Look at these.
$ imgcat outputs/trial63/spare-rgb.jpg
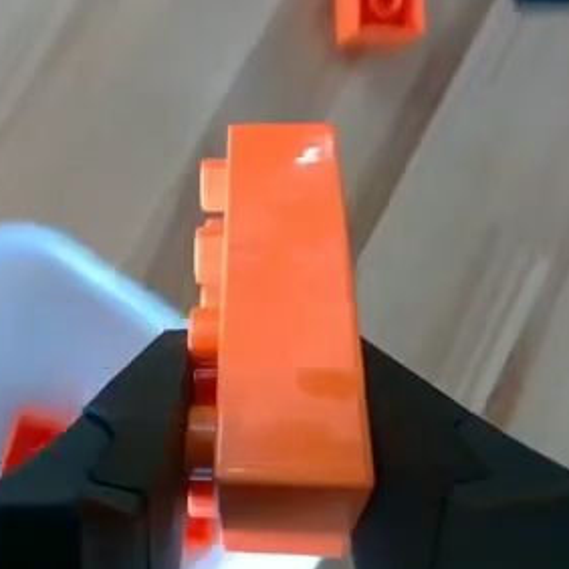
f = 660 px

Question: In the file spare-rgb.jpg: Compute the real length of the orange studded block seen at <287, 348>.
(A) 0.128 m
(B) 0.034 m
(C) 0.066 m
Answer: C

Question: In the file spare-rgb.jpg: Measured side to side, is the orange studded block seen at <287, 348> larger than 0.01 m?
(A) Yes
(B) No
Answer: A

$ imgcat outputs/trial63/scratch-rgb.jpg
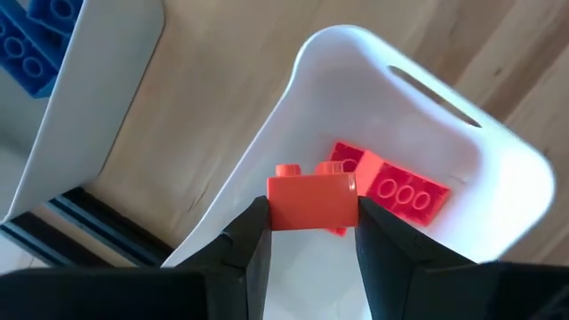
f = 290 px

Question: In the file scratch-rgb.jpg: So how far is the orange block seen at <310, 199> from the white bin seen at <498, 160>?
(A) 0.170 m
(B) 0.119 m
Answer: A

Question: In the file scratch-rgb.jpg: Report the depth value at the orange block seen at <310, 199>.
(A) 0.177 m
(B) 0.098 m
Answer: B

